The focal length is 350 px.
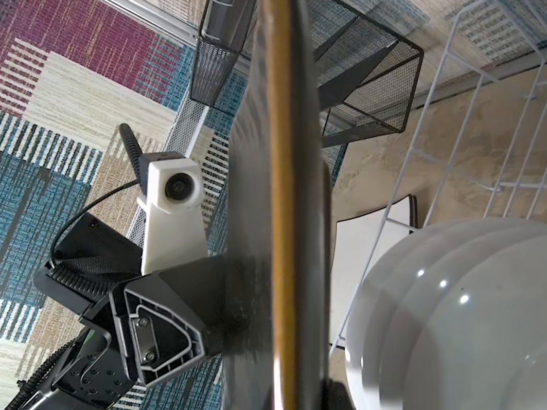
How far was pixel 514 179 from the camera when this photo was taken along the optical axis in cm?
37.3

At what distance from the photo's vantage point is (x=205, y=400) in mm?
852

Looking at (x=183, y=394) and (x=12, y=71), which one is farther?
(x=183, y=394)

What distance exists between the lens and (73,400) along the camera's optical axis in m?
0.343

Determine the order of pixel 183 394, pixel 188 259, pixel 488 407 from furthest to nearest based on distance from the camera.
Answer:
pixel 183 394 > pixel 188 259 > pixel 488 407

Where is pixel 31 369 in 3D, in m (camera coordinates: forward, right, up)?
(0.754, -0.488, -0.315)

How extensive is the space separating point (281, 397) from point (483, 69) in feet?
1.900

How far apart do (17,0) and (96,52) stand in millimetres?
153

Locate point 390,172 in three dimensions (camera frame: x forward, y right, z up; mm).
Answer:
(627, 219, 57)

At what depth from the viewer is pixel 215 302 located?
0.224 metres

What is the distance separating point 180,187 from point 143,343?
10.2 cm

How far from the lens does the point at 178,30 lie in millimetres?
791

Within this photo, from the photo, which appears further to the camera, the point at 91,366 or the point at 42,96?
the point at 42,96

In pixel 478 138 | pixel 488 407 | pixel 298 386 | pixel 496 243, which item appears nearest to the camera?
pixel 298 386

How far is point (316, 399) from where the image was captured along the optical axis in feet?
0.209

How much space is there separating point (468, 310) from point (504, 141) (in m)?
0.316

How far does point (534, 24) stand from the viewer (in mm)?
393

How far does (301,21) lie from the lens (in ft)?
0.200

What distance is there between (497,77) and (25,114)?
33.38 inches

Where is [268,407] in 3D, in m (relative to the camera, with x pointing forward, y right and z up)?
(0.064, -0.001, -0.035)

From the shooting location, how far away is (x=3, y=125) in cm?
73.0

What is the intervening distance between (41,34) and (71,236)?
24.79 inches

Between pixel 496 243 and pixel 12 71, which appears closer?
pixel 496 243
